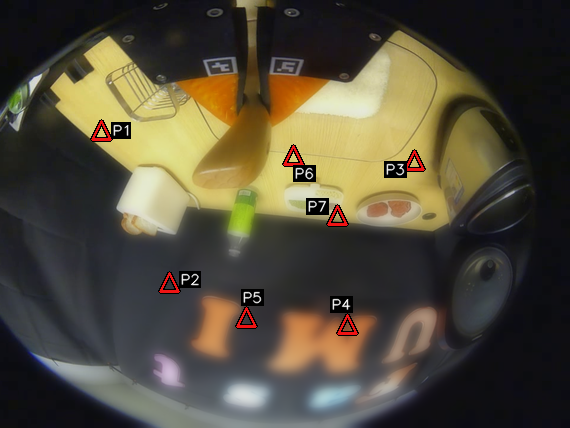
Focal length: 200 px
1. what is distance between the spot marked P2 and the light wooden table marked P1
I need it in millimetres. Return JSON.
{"value_mm": 674}
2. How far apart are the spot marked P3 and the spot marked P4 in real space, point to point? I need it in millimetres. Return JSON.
{"value_mm": 635}
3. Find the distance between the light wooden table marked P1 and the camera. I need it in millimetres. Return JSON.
{"value_mm": 256}
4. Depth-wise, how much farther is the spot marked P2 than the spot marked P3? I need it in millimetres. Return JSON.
{"value_mm": 320}
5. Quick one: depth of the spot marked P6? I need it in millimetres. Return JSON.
{"value_mm": 370}
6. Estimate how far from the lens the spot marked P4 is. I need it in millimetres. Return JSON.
{"value_mm": 576}
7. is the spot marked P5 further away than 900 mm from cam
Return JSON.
{"value": false}
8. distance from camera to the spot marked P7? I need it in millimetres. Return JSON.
{"value_mm": 651}
